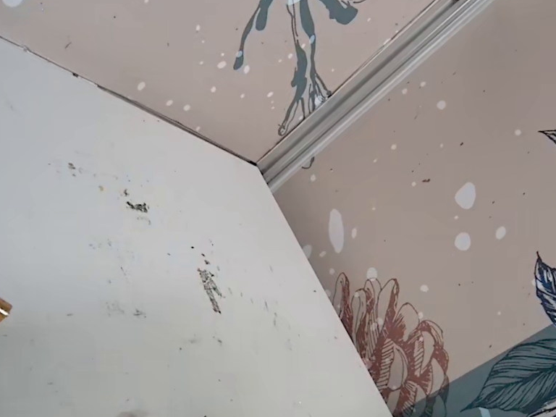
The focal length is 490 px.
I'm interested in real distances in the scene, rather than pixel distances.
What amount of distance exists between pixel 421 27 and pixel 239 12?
299 millimetres

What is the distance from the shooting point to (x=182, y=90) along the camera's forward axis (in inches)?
25.20

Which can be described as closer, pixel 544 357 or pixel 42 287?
pixel 42 287

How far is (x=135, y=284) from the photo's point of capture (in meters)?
0.369

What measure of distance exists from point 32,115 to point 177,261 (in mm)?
151

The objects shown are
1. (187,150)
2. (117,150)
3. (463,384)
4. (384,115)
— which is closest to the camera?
(117,150)

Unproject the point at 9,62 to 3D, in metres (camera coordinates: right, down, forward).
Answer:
(-0.211, -0.104, 0.421)

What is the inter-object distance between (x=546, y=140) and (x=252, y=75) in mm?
401

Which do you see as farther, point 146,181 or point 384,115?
point 384,115

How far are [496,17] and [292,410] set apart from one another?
23.23 inches

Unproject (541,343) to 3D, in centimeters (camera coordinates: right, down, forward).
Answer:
(35.3, 16.9, 61.4)

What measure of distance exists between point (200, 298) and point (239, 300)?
0.063 m

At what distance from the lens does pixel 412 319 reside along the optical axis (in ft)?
2.311

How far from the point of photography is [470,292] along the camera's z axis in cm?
67.0

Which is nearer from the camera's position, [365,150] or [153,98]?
[153,98]

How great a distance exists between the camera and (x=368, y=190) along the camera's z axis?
30.43 inches

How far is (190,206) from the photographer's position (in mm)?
520

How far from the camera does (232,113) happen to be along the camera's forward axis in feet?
2.358

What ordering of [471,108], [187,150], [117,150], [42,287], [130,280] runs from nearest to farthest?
[42,287]
[130,280]
[117,150]
[187,150]
[471,108]

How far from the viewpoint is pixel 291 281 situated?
0.621 meters

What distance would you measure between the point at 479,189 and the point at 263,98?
1.082 ft

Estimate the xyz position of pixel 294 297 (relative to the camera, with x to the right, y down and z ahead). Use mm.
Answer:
(21, 106, 596)

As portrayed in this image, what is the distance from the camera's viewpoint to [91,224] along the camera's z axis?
373 mm
